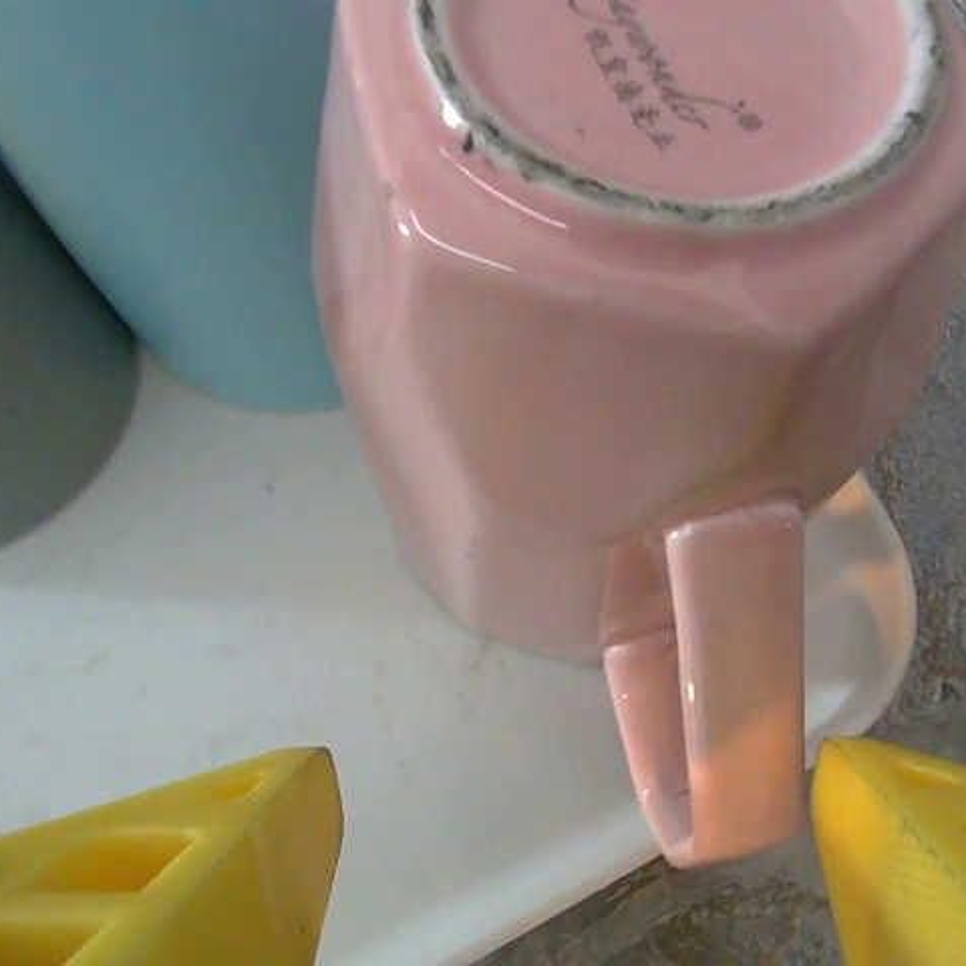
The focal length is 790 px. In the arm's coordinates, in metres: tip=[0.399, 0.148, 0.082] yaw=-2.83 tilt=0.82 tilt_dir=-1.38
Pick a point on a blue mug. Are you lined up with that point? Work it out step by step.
Blue mug: at (143, 180)
Going straight down, the gripper lands at: (536, 785)
Offset right in the picture ≈ -0.060 m
Offset up in the picture ≈ 0.080 m
Picture right, in the arm's axes = (cos(yaw), sin(yaw)) = (cos(-2.83), sin(-2.83)) = (-0.952, -0.307)
Picture up, in the arm's axes = (-sin(yaw), cos(yaw)) = (0.307, -0.952)
Move = offset right × picture right + offset up × picture up = -0.060 × (-0.952, -0.307) + 0.080 × (0.307, -0.952) = (0.082, -0.058) m
Goal = tip + move = (0.399, 0.148) + (0.082, -0.058) = (0.481, 0.090) m
Distance to move = √(0.082² + (-0.058)²) = 0.100 m
Lined up (within 0.02 m)? 0.100 ≥ 0.02, so no
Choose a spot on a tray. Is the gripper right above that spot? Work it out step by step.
Tray: at (226, 642)
Going straight down, the gripper lands at: (536, 785)
Offset right in the picture ≈ -0.062 m
Offset up in the picture ≈ 0.027 m
Picture right, in the arm's axes = (cos(yaw), sin(yaw)) = (cos(-2.83), sin(-2.83)) = (-0.952, -0.307)
Picture up, in the arm's axes = (-sin(yaw), cos(yaw)) = (0.307, -0.952)
Move = offset right × picture right + offset up × picture up = -0.062 × (-0.952, -0.307) + 0.027 × (0.307, -0.952) = (0.067, -0.007) m
Goal = tip + move = (0.399, 0.148) + (0.067, -0.007) = (0.466, 0.141) m
Distance to move = √(0.067² + (-0.007)²) = 0.067 m
Lined up (within 0.02 m)? 0.067 ≥ 0.02, so no
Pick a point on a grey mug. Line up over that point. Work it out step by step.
Grey mug: at (3, 403)
Going straight down, the gripper lands at: (536, 785)
Offset right in the picture ≈ -0.093 m
Offset up in the picture ≈ 0.061 m
Picture right, in the arm's axes = (cos(yaw), sin(yaw)) = (cos(-2.83), sin(-2.83)) = (-0.952, -0.307)
Picture up, in the arm's axes = (-sin(yaw), cos(yaw)) = (0.307, -0.952)
Move = offset right × picture right + offset up × picture up = -0.093 × (-0.952, -0.307) + 0.061 × (0.307, -0.952) = (0.107, -0.030) m
Goal = tip + move = (0.399, 0.148) + (0.107, -0.030) = (0.506, 0.118) m
Distance to move = √(0.107² + (-0.030)²) = 0.111 m
Lined up already (within 0.02 m)? 0.111 ≥ 0.02, so no
